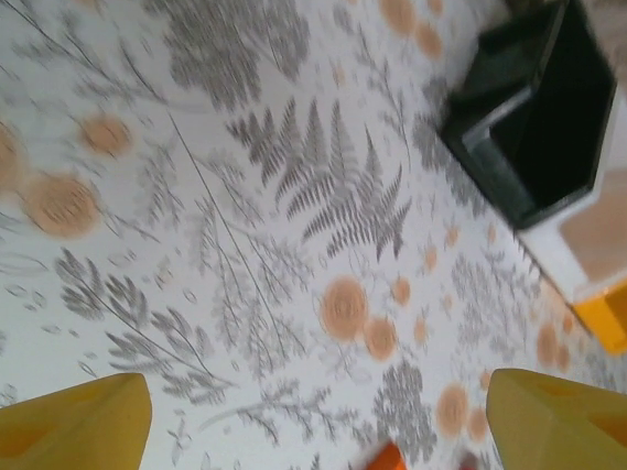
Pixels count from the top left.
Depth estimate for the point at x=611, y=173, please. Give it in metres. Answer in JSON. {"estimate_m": 0.487}
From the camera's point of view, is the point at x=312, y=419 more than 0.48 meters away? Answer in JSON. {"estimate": false}
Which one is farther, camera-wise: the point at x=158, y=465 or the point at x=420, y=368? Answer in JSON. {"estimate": "point at x=420, y=368"}
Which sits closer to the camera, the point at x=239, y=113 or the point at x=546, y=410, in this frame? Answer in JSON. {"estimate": "point at x=546, y=410"}
